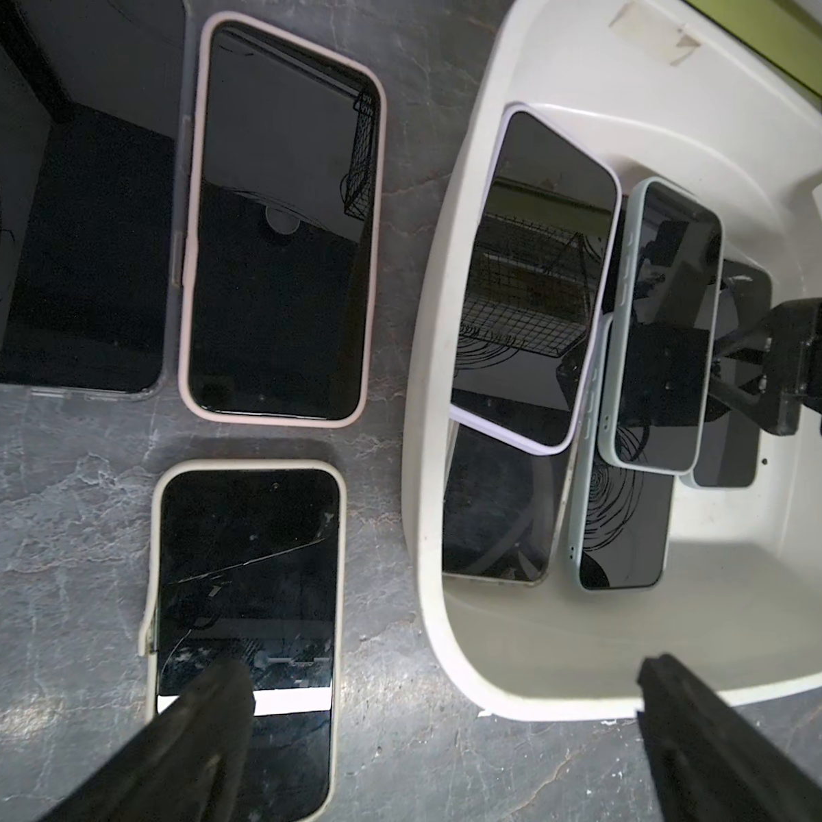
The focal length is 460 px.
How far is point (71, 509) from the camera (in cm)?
17.4
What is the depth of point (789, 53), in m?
0.311
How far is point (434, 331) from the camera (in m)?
0.150
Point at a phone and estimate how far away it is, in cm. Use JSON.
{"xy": [536, 283], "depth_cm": 21.9}
